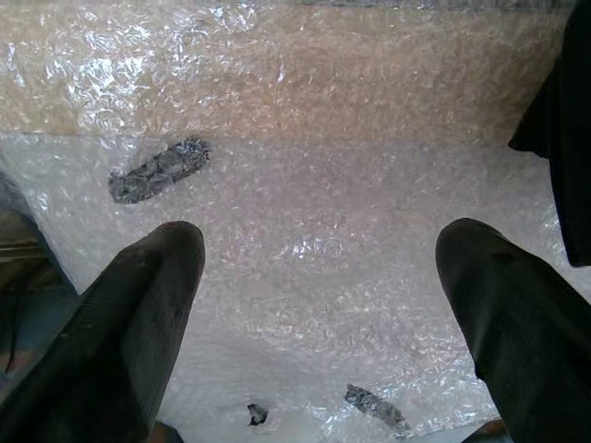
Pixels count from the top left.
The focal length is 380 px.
Pixel (270, 41) vs pixel (185, 249): is the first one farther from the camera? Yes or no?
Answer: yes
Check whether the distance from the camera to pixel (407, 264) is below 100 mm. Yes or no?
Answer: no
Estimate the distance from the camera to pixel (290, 27).
Answer: about 146 mm
Give the range difference of pixel (396, 386) relative to pixel (126, 135).
Answer: about 102 mm
what is distance of pixel (328, 305) to the camera
Answer: about 229 mm
